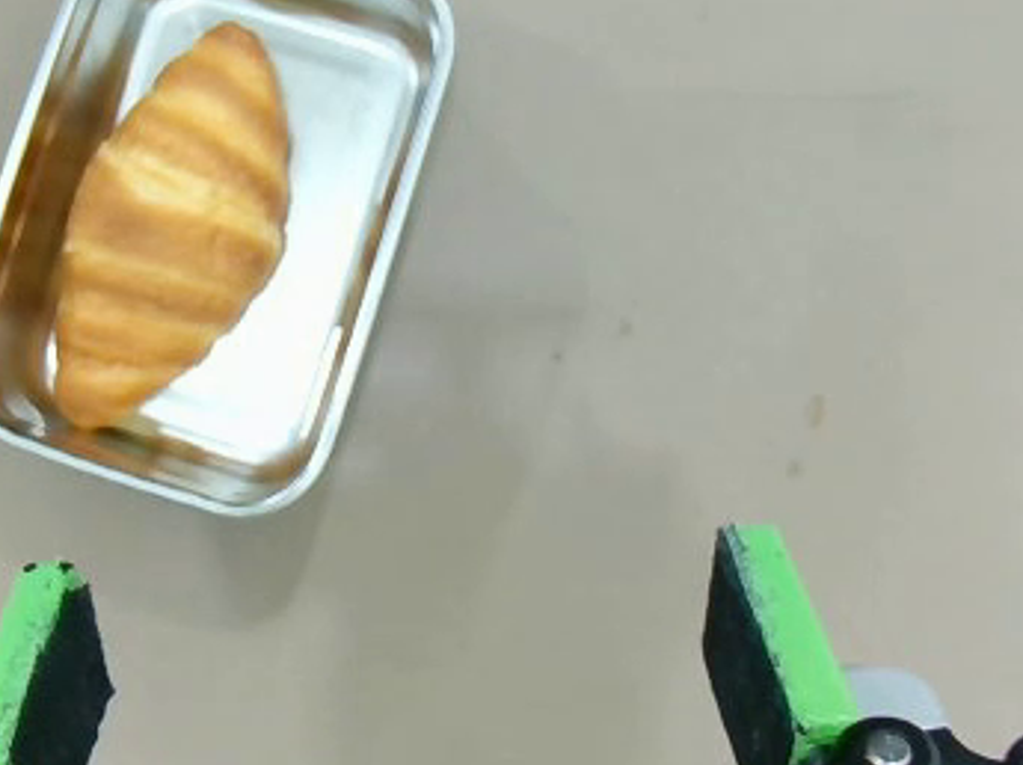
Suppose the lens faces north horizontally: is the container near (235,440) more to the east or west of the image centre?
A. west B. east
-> A. west
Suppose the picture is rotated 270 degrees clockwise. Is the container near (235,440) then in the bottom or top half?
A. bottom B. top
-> A. bottom
